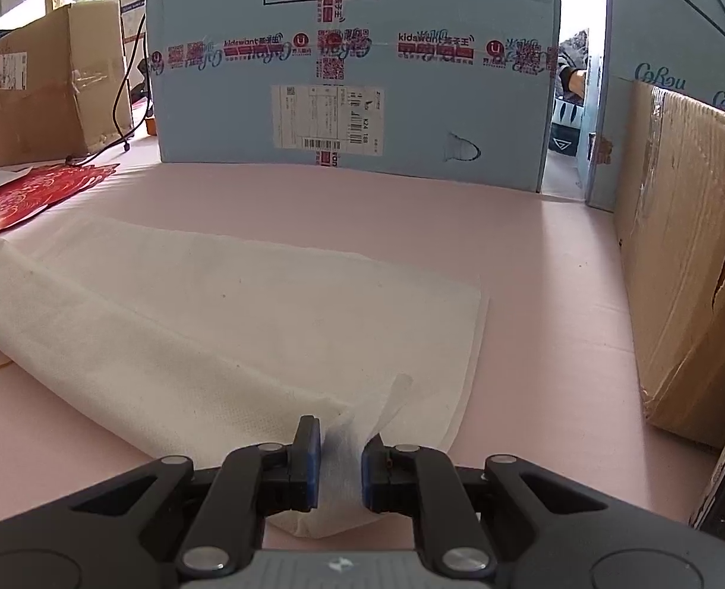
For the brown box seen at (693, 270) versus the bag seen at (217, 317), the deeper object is the bag.
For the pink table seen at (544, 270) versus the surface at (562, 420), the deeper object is the pink table seen at (544, 270).
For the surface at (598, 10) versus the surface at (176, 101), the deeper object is the surface at (176, 101).
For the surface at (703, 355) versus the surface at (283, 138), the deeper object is the surface at (283, 138).
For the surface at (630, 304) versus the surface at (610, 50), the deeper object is the surface at (610, 50).
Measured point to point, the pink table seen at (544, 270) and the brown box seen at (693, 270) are 14.8 cm apart.
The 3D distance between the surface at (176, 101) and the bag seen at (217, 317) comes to 38.6 cm.
